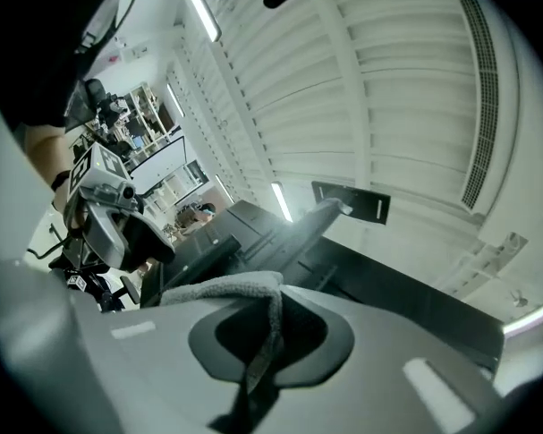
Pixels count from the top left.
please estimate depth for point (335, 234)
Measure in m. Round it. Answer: It's roughly 2.19 m from the lens.
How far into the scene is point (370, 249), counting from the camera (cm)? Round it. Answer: I'd estimate 174 cm.
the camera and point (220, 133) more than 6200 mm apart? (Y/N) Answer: N
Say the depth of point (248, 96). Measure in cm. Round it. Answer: Around 166 cm.
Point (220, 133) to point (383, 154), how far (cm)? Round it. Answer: It comes to 347 cm.
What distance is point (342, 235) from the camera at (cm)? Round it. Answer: Maybe 207 cm.
